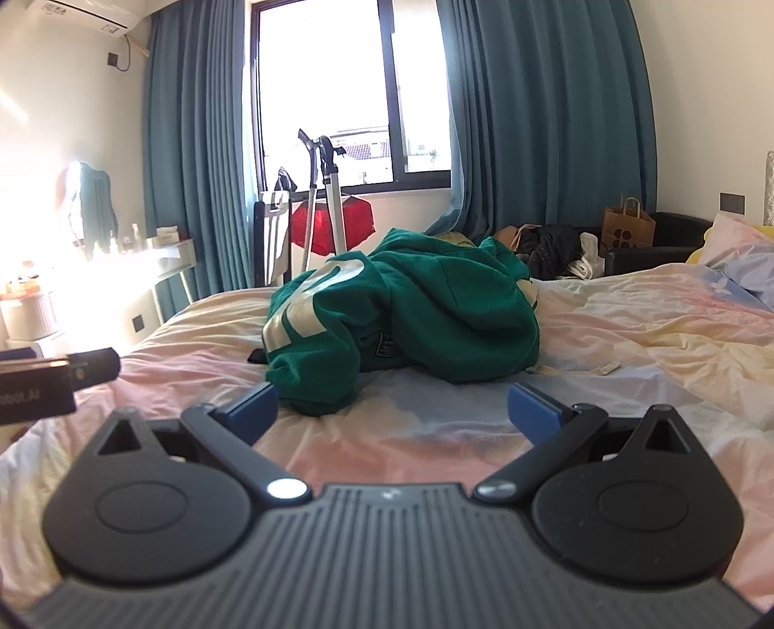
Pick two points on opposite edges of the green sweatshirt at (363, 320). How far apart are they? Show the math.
Real size ≈ 34.9 cm
Edges: (263, 341), (518, 288)
Apparent size = √((518 - 263)² + (341 - 288)²) = 260 px
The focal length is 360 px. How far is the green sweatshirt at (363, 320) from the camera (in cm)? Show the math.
Distance from the camera = focal length · real size / apparent size = 360 · 34.9 / 260 = 48.3 cm
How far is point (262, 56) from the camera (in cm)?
182.0
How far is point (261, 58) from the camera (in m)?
1.822
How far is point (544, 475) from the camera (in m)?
0.060
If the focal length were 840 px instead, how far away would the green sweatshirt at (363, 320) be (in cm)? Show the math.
Distance from the camera = focal length · real size / apparent size = 840 · 34.9 / 260 = 112.8 cm
